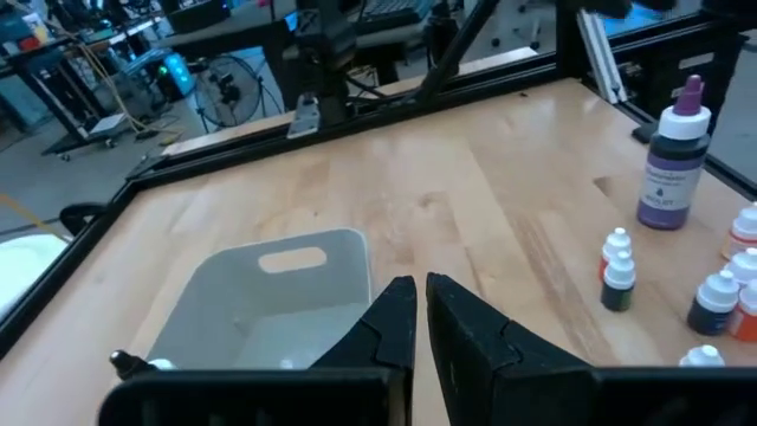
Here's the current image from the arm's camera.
* **the white-capped bottle at <703, 356> distance from fingertips:** 7.0 inches
